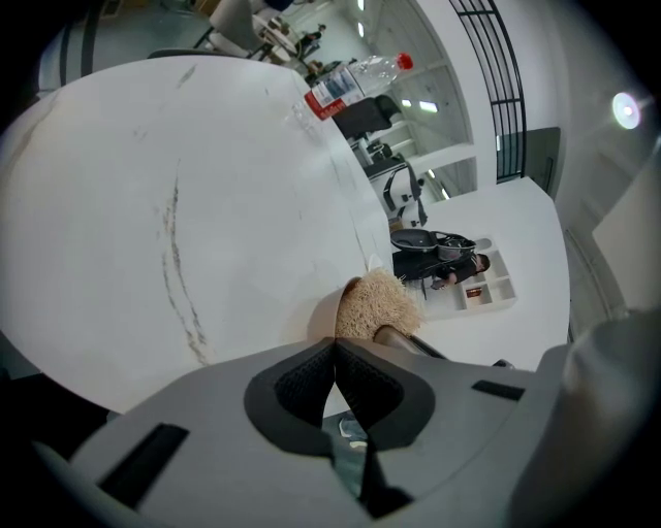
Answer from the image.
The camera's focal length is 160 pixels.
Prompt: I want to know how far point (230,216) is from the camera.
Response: approx. 11 centimeters

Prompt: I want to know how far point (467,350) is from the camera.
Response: approx. 136 centimeters

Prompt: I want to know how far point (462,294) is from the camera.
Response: approx. 165 centimeters

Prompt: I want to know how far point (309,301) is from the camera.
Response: approx. 16 centimeters

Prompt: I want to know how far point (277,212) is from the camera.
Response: approx. 15 centimeters

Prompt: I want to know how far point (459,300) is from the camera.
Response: approx. 169 centimeters

